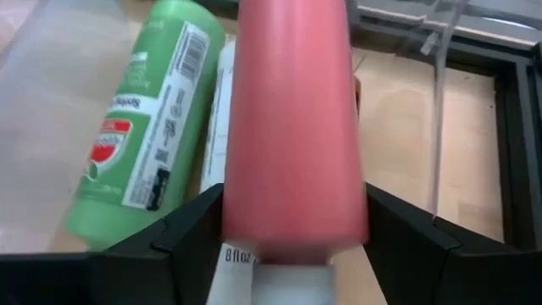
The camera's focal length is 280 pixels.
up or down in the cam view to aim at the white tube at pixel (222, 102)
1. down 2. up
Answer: 2.
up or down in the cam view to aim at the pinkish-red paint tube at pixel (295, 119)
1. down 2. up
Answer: 2.
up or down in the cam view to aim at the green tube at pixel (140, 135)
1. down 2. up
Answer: 2.
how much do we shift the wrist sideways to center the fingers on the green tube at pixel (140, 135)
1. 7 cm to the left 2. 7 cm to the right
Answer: 1.
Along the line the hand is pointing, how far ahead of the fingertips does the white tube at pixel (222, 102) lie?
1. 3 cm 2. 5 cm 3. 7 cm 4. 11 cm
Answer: 2.
